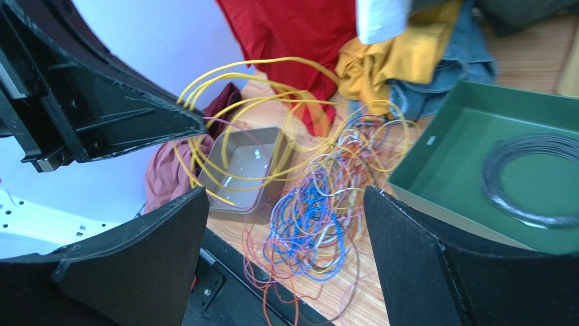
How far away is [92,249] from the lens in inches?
2.92

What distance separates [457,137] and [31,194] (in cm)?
83.7

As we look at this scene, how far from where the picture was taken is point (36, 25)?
154 millimetres

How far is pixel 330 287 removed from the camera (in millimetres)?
414

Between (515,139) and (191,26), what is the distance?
0.751 metres

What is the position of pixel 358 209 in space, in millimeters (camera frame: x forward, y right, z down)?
(431, 107, 70)

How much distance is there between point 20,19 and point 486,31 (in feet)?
2.020

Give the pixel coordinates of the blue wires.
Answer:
(316,224)

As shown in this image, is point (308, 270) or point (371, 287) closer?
point (371, 287)

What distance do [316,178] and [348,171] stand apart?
0.189 ft

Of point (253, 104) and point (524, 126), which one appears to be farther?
point (253, 104)

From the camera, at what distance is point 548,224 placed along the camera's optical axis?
12.46 inches

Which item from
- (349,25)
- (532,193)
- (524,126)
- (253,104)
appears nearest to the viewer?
(532,193)

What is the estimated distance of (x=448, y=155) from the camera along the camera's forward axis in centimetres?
42.3

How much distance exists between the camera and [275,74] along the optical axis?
0.552 metres

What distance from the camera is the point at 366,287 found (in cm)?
38.9

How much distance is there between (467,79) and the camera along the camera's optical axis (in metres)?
0.424

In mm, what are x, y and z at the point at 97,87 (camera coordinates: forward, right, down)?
(184, -120, -47)
